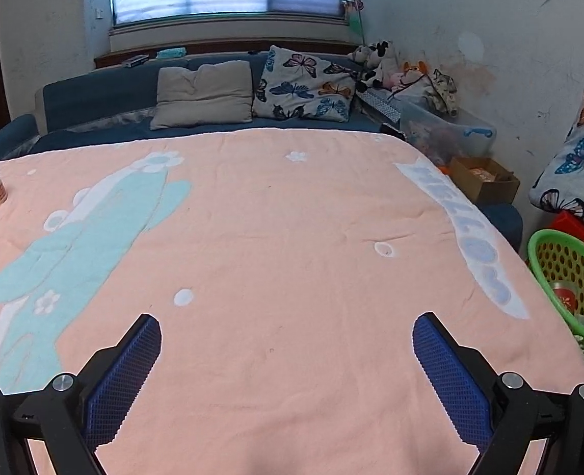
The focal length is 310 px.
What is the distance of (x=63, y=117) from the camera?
1567 millimetres

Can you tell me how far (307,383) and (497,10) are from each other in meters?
1.555

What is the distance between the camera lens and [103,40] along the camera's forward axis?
1.756 m

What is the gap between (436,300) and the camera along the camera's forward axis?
303 mm

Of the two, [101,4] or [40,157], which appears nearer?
[40,157]

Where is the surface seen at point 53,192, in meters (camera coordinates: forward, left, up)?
(0.439, 0.428, 0.078)

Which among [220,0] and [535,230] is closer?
[535,230]

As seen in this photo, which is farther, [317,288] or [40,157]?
[40,157]

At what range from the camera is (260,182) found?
1.561 feet

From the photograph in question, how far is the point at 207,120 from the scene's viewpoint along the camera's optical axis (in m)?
1.619

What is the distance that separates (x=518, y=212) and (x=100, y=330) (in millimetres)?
1371

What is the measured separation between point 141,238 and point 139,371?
1.020 ft

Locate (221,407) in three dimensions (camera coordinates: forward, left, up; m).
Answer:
(0.209, 0.053, -0.129)

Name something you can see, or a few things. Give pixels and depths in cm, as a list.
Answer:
- pink tablecloth [265,239]: 36.9 cm

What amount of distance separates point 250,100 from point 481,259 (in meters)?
1.703

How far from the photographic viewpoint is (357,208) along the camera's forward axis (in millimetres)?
433

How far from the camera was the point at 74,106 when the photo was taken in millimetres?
1557

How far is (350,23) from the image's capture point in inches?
77.09
